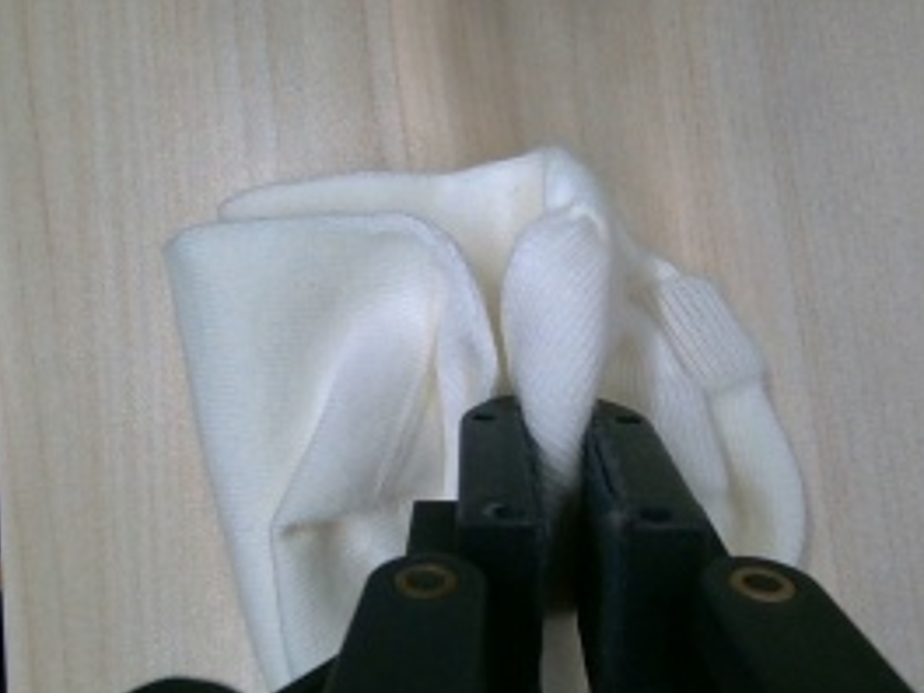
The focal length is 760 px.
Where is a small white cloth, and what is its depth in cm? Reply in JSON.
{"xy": [393, 295], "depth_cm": 9.6}
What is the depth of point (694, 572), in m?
0.071
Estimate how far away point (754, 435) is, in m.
0.110
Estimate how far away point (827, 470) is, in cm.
12.6
